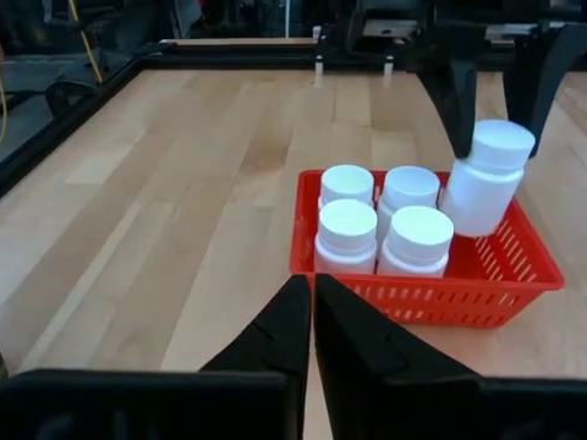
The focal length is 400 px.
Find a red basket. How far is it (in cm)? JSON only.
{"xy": [502, 269], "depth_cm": 26.4}
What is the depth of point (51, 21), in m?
2.397
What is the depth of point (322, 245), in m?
0.242
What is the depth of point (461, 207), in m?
0.255
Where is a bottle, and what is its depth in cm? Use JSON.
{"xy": [486, 176], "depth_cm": 23.7}
